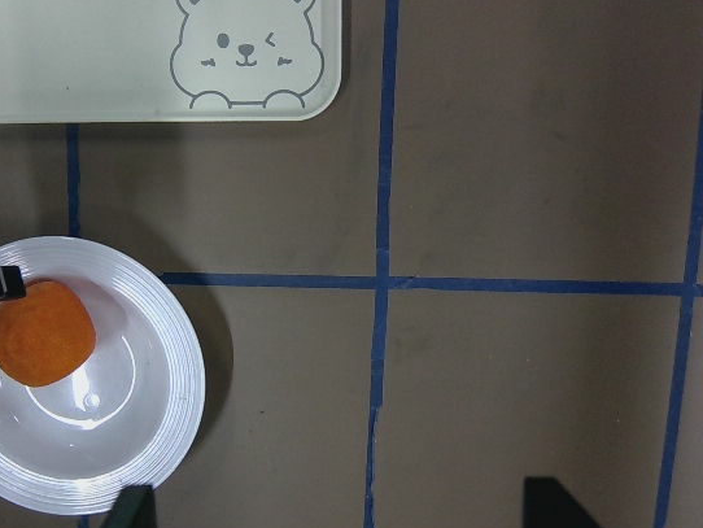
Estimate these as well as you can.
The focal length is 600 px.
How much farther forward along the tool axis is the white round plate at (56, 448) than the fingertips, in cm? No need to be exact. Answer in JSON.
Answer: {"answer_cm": 32}
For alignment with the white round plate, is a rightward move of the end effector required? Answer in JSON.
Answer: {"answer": false}
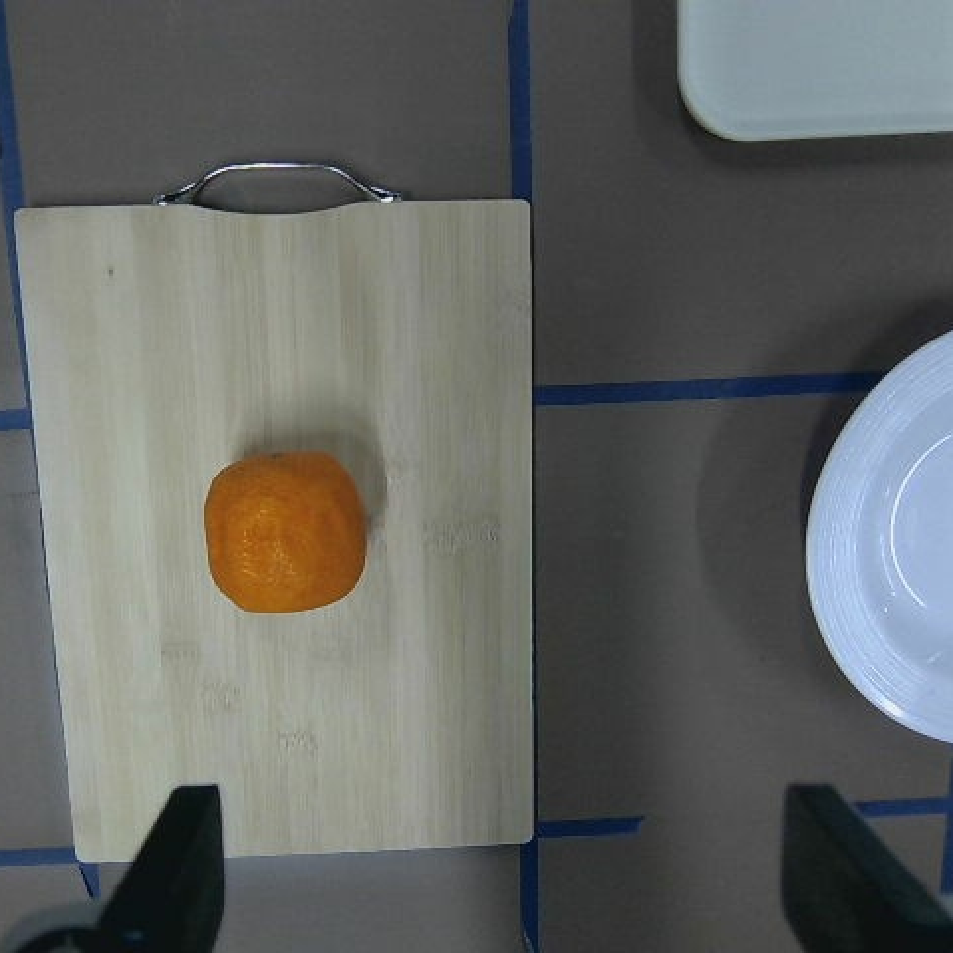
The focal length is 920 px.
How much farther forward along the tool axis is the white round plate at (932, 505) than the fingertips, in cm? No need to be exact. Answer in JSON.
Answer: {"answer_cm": 32}
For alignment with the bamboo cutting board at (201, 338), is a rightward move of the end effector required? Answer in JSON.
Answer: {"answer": false}
